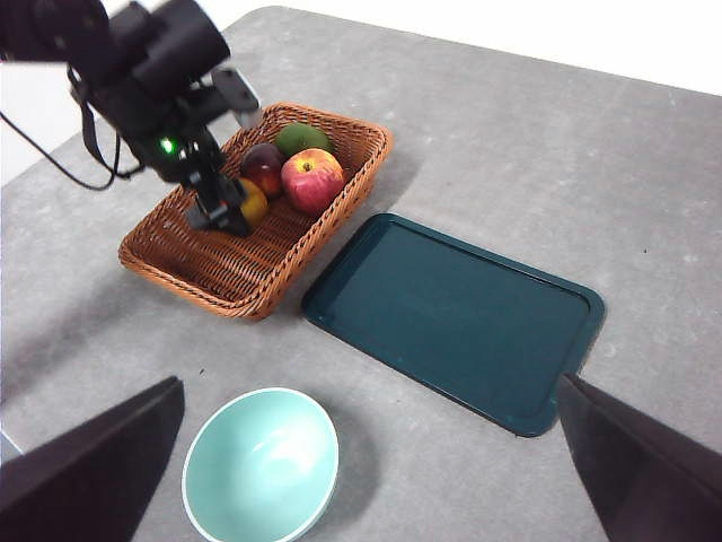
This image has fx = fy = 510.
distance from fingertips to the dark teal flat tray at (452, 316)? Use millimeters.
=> approx 383 millimetres
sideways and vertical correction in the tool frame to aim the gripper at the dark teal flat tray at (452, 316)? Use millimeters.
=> right: 81 millimetres, then down: 151 millimetres
